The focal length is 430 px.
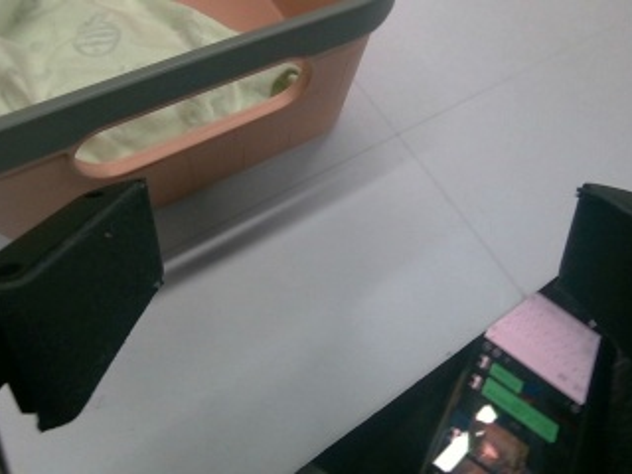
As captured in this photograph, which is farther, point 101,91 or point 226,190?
point 226,190

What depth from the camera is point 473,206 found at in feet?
0.71

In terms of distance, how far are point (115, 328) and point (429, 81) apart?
0.22 metres

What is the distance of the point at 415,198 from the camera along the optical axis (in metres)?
0.21

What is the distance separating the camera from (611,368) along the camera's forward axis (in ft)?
0.81

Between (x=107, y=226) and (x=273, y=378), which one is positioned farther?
(x=273, y=378)

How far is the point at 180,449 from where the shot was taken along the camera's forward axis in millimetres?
160

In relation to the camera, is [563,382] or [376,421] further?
[563,382]

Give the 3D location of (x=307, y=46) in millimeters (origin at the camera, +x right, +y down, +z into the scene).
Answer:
(-3, -64, 143)

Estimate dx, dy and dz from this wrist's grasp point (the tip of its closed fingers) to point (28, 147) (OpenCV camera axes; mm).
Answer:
(-86, -20, 10)

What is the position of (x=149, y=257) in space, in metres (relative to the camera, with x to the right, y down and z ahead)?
(-0.034, 0.004, 0.088)

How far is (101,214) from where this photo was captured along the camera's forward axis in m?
0.07

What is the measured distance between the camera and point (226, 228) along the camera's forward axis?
0.643ft

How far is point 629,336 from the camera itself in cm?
7.5

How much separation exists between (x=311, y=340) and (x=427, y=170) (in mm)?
107

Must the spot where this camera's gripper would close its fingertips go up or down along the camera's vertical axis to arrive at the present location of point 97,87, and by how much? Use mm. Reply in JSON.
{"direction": "up", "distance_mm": 35}

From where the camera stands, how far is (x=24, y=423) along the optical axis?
0.16 meters

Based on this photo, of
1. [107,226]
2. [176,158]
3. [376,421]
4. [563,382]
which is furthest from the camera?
[563,382]

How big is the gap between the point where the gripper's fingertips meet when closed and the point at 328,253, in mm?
91

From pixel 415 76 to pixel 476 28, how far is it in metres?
0.06

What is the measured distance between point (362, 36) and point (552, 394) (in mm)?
220

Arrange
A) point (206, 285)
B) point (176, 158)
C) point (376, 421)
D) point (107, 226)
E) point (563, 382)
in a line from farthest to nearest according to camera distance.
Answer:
point (563, 382) → point (376, 421) → point (206, 285) → point (176, 158) → point (107, 226)

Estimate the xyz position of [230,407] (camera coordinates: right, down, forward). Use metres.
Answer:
(-0.033, 0.066, 0.168)

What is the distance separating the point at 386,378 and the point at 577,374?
0.15 meters

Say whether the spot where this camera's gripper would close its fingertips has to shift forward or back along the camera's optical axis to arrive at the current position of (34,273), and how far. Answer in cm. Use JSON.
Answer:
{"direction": "back", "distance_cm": 4.7}

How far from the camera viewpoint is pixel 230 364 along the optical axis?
6.83 inches

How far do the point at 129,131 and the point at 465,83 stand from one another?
0.607 feet
